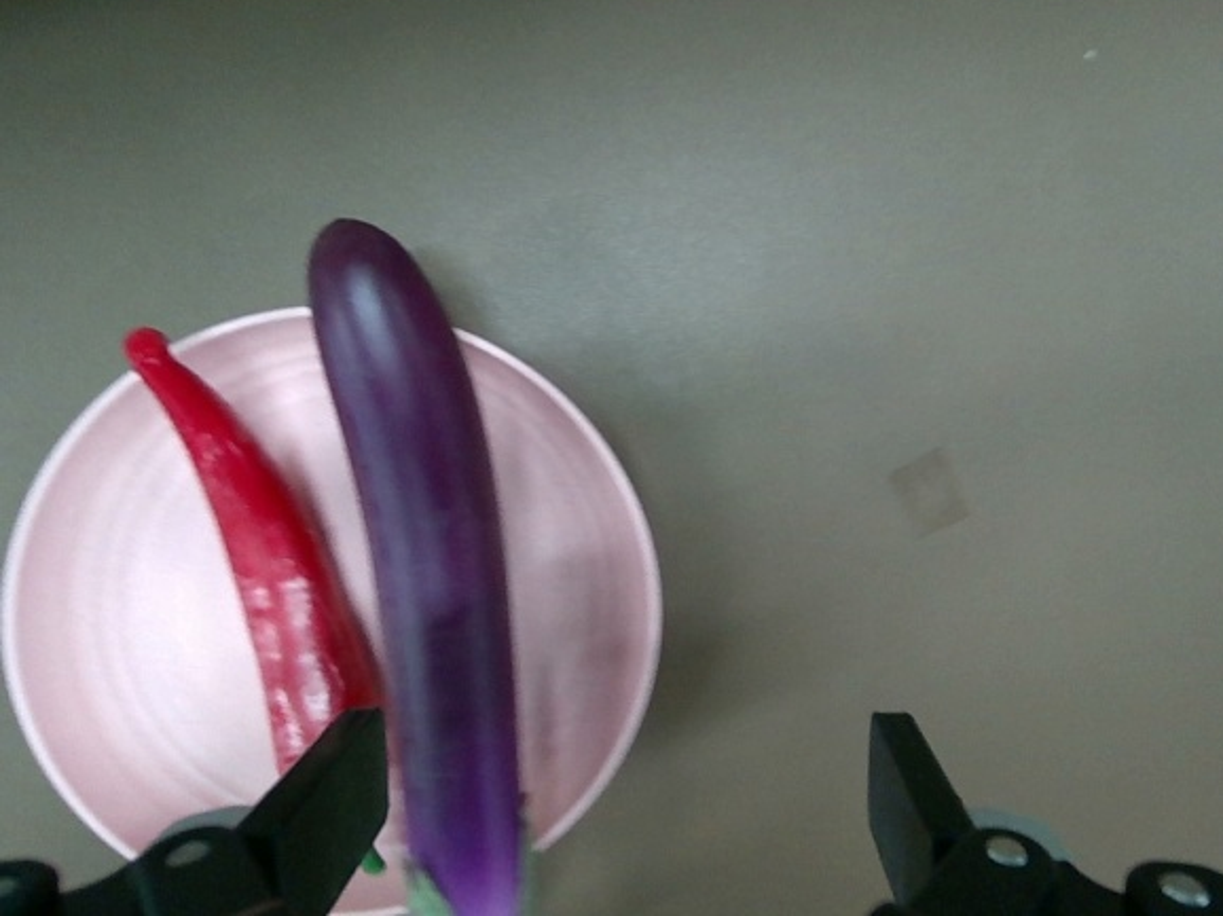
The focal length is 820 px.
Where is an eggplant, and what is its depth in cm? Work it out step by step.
Position in the image: (396, 375)
Opposite edges: (376, 577), (503, 554)
Apparent size = sqrt((503 - 376)^2 + (577 - 554)^2) = 129 px
True size: about 3.5 cm
Depth = focal length * true size / apparent size = 820 * 3.5 / 129 = 22.2 cm
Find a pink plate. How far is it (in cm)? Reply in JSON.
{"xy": [130, 661], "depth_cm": 26.9}
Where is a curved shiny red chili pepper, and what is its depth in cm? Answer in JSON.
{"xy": [318, 667], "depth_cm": 25.3}
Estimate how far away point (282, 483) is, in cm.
26.2
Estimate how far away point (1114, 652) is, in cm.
31.7
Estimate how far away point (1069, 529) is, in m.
0.312
